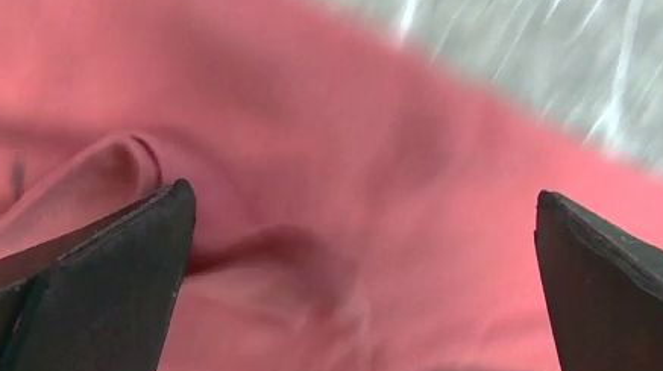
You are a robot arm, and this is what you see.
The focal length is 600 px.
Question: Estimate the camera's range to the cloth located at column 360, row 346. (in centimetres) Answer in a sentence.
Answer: From where the picture was taken, the cloth located at column 360, row 346 is about 23.0 centimeters away.

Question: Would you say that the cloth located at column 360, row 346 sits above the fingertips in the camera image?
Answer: No.

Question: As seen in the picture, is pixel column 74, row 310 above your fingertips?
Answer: No.

